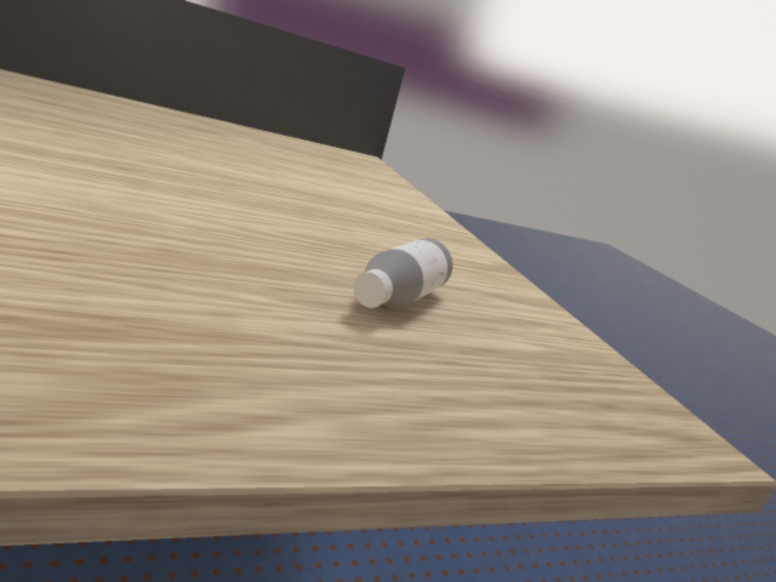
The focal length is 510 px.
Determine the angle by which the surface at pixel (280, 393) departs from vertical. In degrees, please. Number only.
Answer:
90
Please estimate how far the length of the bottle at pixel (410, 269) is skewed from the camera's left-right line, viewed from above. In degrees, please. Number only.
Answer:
61
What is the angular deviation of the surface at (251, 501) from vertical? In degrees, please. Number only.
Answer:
0
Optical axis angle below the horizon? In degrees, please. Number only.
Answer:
22
